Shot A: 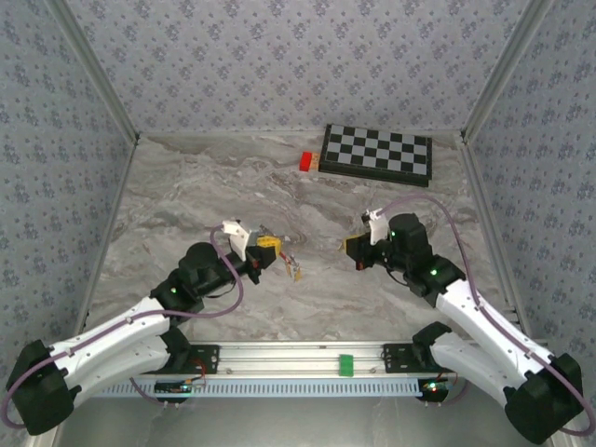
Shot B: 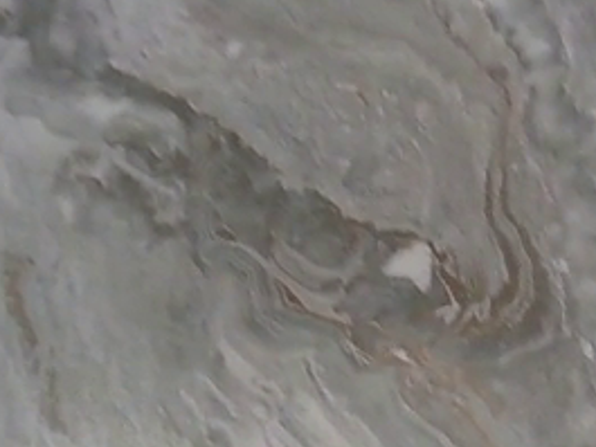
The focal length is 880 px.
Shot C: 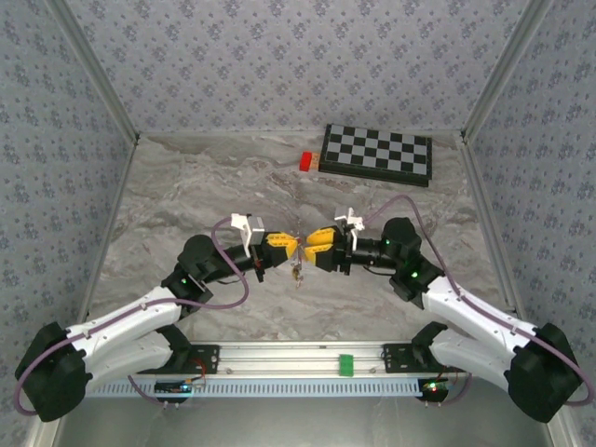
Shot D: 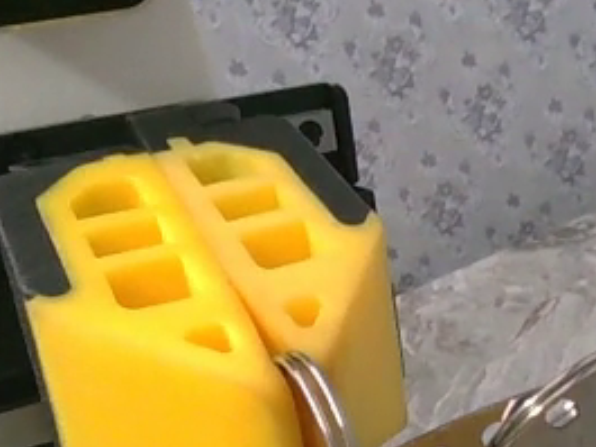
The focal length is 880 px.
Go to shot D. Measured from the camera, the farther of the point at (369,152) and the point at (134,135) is the point at (369,152).
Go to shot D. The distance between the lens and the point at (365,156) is 0.73 metres.
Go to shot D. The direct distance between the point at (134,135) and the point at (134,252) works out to 0.04 metres.
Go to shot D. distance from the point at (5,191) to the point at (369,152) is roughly 0.60 metres
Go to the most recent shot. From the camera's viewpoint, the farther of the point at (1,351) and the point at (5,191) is the point at (1,351).
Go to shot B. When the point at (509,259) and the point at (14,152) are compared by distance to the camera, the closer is the point at (509,259).
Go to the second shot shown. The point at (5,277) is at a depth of 0.45 metres.
